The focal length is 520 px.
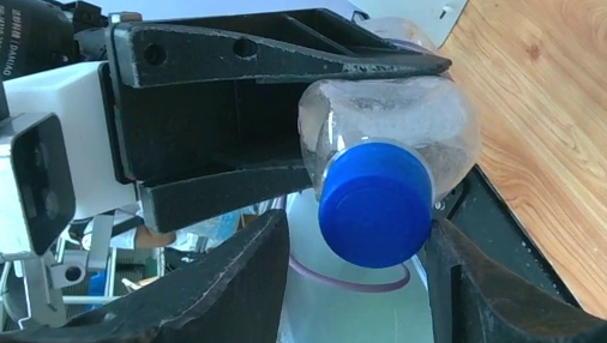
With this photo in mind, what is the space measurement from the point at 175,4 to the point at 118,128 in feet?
1.824

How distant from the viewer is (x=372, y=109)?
17.6 cm

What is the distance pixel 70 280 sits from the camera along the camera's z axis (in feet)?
2.950

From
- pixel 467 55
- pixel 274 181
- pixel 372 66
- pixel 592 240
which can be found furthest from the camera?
pixel 467 55

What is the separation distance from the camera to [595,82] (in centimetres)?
35.9

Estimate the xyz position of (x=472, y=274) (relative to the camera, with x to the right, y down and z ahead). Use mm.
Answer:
(31, 19, 92)

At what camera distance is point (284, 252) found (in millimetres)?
149

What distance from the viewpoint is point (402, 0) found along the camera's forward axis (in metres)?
0.519

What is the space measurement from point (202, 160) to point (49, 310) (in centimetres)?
64.9

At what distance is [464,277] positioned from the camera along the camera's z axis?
9.1cm

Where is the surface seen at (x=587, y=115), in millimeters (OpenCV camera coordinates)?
(214, -42, 362)

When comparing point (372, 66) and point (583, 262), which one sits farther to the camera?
point (583, 262)

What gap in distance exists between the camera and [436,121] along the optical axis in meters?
0.175

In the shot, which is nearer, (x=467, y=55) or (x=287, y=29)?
(x=287, y=29)

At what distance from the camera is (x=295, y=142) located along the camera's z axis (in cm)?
23.9

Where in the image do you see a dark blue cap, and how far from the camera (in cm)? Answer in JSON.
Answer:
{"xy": [374, 204], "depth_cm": 12.8}

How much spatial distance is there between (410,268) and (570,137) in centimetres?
24.1
